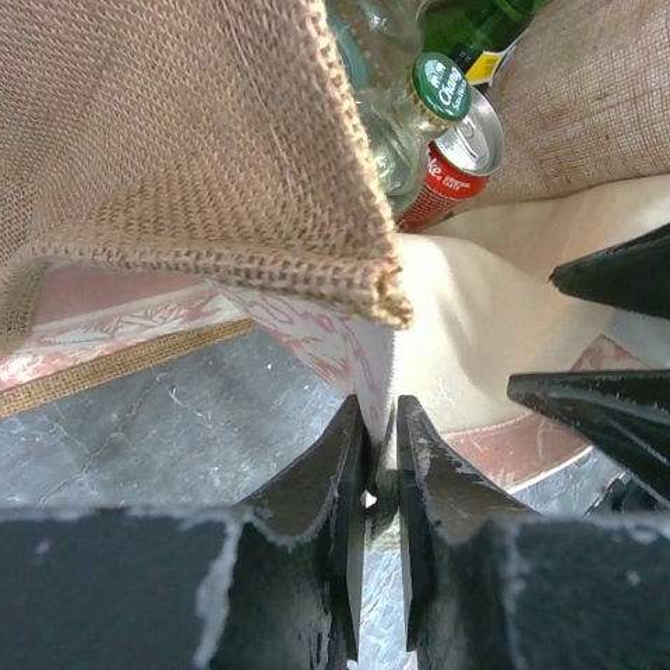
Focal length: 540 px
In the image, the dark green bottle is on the right.
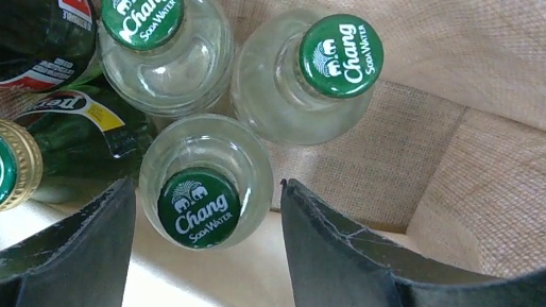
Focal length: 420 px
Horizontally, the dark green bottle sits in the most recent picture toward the left.
